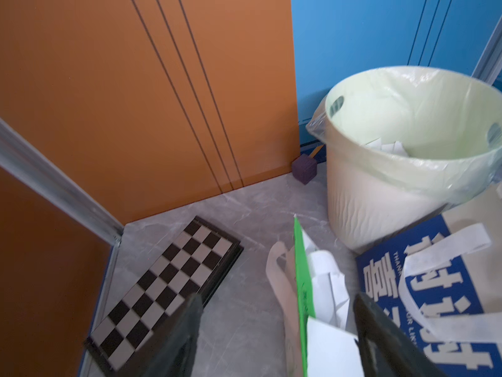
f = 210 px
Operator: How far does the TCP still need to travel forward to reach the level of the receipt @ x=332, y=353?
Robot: about 0.049 m
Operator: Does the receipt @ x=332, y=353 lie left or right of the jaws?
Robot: right
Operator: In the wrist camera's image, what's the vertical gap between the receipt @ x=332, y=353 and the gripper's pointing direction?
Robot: down: 0.136 m
